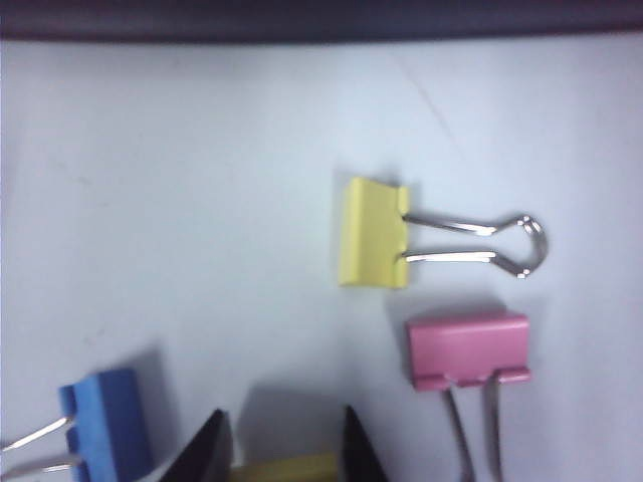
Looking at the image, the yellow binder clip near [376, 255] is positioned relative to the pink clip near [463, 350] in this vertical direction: up.
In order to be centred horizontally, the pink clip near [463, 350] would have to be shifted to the left.
